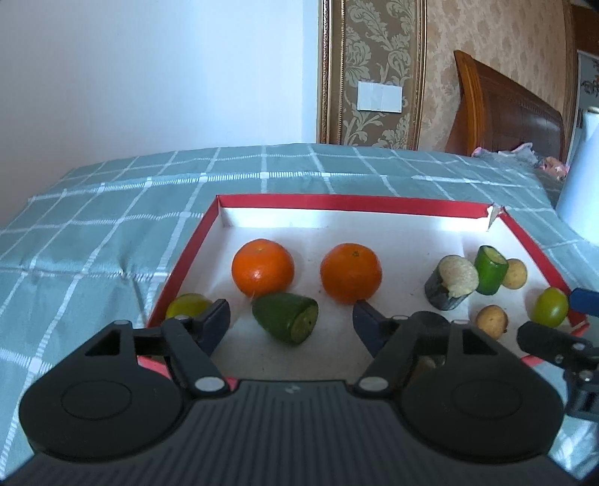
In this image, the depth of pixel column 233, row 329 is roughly 18 cm.
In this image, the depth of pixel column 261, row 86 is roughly 72 cm.
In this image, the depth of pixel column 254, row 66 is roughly 68 cm.
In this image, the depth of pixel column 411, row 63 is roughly 74 cm.
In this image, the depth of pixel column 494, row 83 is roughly 87 cm.
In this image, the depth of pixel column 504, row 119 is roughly 95 cm.
